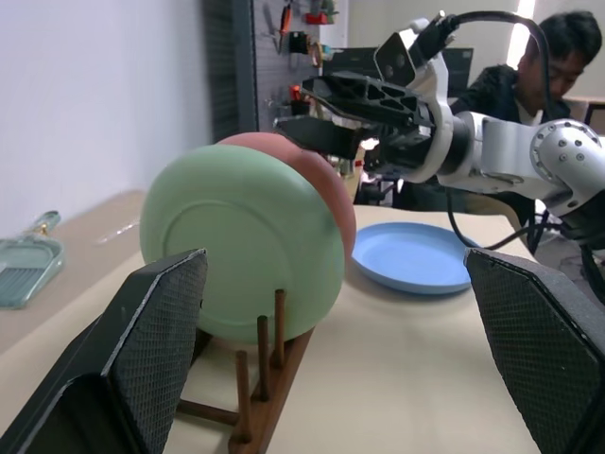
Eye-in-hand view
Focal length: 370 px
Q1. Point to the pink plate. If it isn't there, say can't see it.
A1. 333,190

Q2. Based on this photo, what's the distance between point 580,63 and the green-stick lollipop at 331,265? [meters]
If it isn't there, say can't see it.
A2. can't see it

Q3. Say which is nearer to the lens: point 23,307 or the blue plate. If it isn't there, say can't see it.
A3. point 23,307

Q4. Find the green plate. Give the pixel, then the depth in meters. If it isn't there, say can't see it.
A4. 241,252, 0.295m

